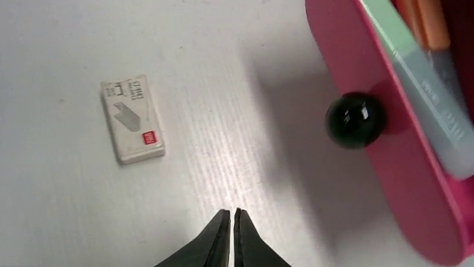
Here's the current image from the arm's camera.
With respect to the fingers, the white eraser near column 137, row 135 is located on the left.
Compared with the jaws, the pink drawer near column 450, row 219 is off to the right.
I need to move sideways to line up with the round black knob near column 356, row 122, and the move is 2.4 inches to the right.
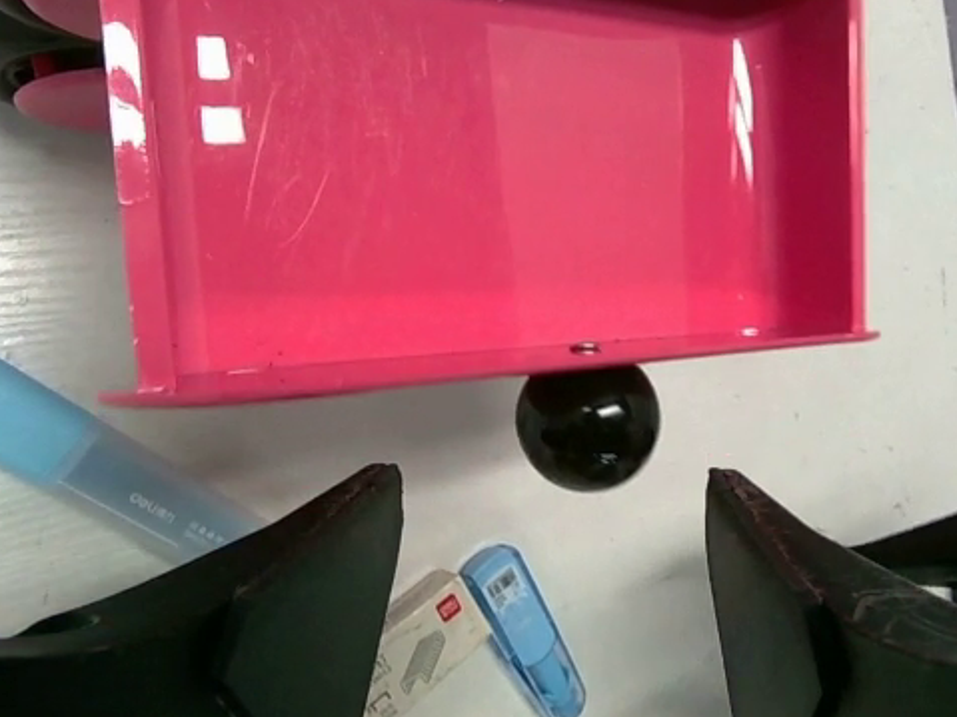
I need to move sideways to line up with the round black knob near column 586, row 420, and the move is 0.3 inches to the right.
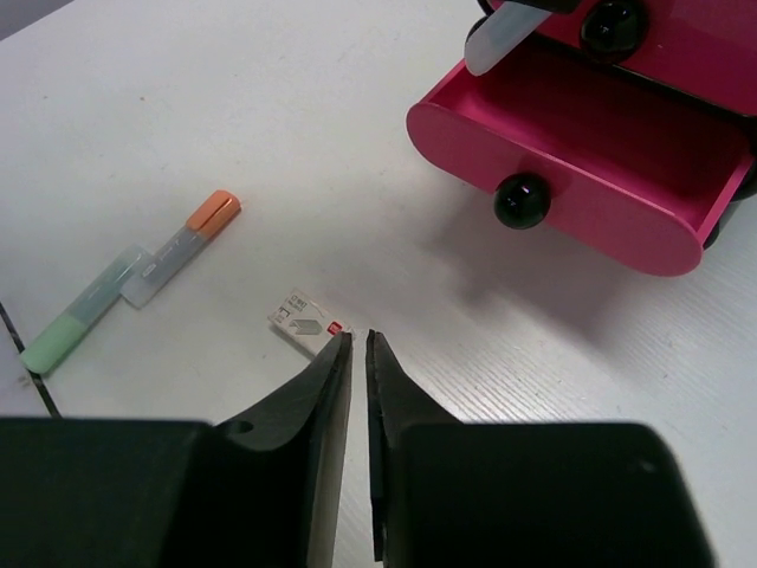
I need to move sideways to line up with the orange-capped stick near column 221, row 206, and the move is 4.9 inches to the left.
